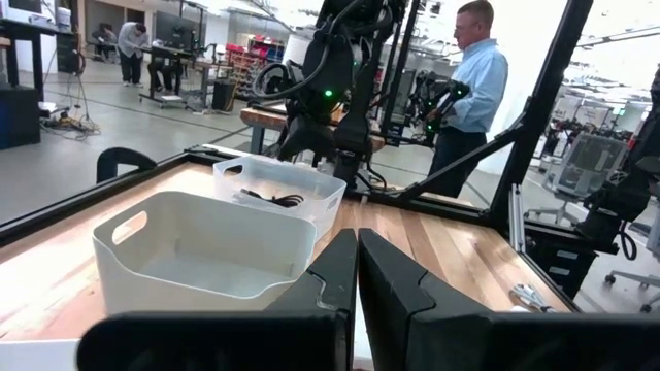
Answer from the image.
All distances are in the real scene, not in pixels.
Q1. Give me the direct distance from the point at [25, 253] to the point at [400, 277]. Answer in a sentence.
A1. The point at [25, 253] and the point at [400, 277] sit about 44.6 cm from each other.

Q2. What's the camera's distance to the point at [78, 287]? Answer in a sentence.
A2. Seen from the camera, the point at [78, 287] lies at a depth of 32.1 cm.

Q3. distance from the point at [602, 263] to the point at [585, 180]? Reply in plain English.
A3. Straight-line distance, the point at [602, 263] to the point at [585, 180]: 80.6 cm.

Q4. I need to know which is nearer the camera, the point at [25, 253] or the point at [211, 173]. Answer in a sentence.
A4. Measured from the camera, the closer of the point at [25, 253] and the point at [211, 173] is the point at [25, 253].

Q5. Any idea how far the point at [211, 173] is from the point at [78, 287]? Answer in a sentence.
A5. The straight-line distance between the point at [211, 173] and the point at [78, 287] is 41.9 cm.

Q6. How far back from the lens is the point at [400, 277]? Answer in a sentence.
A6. The point at [400, 277] is at a depth of 7.1 cm.

